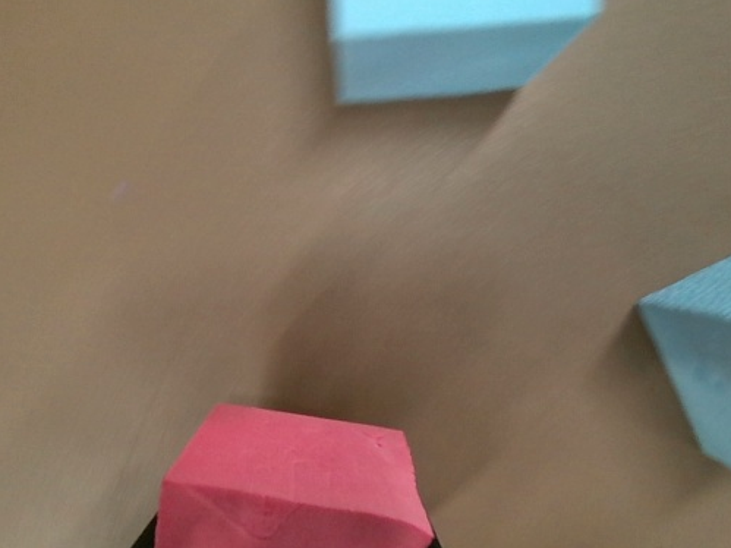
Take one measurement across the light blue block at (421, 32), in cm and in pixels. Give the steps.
Physical size ≈ 6.1 cm
Opposite edges: (330, 32), (577, 32)
Size in pixels = 577 − 330 = 247 px
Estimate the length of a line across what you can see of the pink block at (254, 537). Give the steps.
Physical size ≈ 5.9 cm
Opposite edges: (157, 535), (430, 541)
Size in pixels = √((430 − 157)² + (541 − 535)²) = 273 px
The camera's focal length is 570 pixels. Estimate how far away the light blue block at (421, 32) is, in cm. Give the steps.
Depth = focal length × physical size ÷ size in pixels = 570 × 6.1 ÷ 247 = 14.1 cm
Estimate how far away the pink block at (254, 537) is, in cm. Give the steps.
Depth = focal length × physical size ÷ size in pixels = 570 × 5.9 ÷ 273 = 12.3 cm
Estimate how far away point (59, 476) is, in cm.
21.0
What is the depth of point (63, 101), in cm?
19.3
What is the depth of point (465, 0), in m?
0.128
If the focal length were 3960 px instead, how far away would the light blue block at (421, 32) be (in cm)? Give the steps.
Depth = focal length × physical size ÷ size in pixels = 3960 × 6.1 ÷ 247 = 97.8 cm
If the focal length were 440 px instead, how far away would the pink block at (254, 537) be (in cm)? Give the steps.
Depth = focal length × physical size ÷ size in pixels = 440 × 5.9 ÷ 273 = 9.5 cm
